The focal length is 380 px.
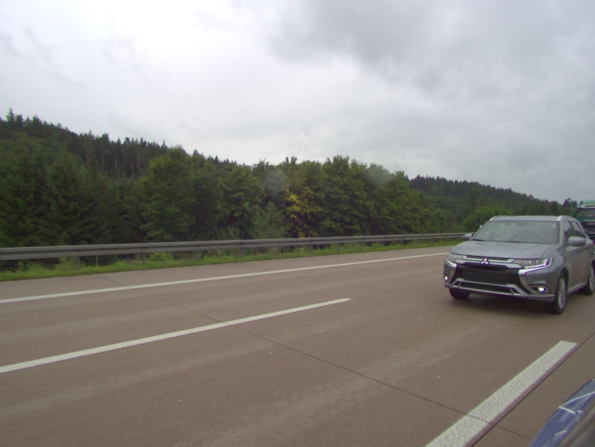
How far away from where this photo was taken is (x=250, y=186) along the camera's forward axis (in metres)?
44.5

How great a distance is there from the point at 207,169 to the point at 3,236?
22.1 meters

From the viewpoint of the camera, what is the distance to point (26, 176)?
37.6 metres

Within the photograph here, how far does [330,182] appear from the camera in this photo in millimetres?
60735

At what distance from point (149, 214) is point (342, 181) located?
3083 cm

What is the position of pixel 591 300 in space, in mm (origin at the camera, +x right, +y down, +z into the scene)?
(5573, 1404, 7683)

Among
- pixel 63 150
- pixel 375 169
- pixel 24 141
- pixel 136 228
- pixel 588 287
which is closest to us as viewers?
pixel 588 287

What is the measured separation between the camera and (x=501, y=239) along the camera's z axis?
28.7ft

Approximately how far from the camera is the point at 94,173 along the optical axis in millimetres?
49906

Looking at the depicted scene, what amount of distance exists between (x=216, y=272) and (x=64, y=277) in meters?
3.98

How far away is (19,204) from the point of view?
37204 millimetres

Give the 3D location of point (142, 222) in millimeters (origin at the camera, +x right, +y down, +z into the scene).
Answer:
(-21952, -167, 51758)

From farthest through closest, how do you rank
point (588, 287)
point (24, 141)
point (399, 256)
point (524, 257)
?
point (24, 141) → point (399, 256) → point (588, 287) → point (524, 257)

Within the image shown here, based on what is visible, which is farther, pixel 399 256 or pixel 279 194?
pixel 279 194

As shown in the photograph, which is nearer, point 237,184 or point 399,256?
point 399,256

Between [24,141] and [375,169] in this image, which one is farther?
[375,169]

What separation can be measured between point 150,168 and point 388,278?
38.0 meters

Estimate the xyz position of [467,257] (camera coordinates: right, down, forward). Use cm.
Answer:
(303, 58, 704)

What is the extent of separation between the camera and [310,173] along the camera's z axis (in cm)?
5832

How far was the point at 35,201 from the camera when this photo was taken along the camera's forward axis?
124ft

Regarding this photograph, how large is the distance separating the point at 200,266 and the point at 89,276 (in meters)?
3.36

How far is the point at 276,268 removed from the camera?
12010 millimetres

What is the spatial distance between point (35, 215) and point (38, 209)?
2.17 ft
